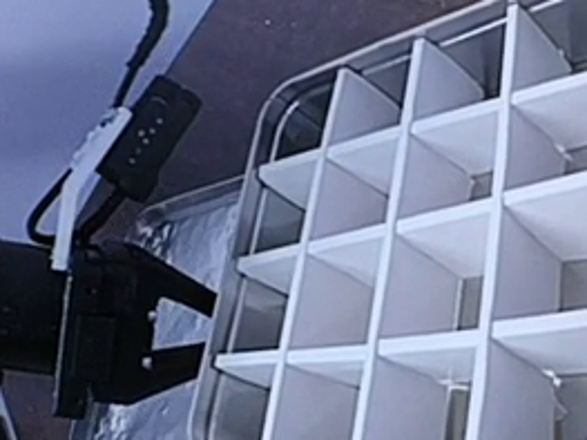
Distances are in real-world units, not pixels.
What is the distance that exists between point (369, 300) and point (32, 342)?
0.143 meters

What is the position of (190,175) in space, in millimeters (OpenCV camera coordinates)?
(-70, -30, 517)

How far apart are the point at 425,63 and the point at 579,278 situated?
0.109 meters

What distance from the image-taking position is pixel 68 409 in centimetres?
28.9

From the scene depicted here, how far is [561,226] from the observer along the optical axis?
0.239m

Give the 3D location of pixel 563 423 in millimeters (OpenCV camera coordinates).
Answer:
(88, 68, 233)

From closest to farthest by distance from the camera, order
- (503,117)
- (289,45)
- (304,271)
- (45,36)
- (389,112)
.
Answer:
(503,117), (304,271), (389,112), (289,45), (45,36)

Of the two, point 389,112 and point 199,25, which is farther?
point 199,25

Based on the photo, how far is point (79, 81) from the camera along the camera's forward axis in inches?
25.55

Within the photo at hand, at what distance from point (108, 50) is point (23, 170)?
0.130 m

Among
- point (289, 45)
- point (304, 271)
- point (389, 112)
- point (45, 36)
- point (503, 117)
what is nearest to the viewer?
point (503, 117)

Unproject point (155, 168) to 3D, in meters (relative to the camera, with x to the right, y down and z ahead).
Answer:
(-0.059, -0.022, 0.320)

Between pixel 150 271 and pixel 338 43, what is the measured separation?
0.204m

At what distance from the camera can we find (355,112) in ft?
1.083

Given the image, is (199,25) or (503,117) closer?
(503,117)

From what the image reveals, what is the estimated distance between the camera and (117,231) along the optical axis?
0.565 m

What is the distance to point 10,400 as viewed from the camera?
0.592 meters

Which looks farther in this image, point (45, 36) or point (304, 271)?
point (45, 36)

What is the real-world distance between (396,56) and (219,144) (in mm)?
207

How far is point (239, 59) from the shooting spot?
0.537m

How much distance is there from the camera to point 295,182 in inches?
13.41

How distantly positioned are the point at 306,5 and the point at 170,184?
6.14 inches

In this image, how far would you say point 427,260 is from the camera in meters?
0.276
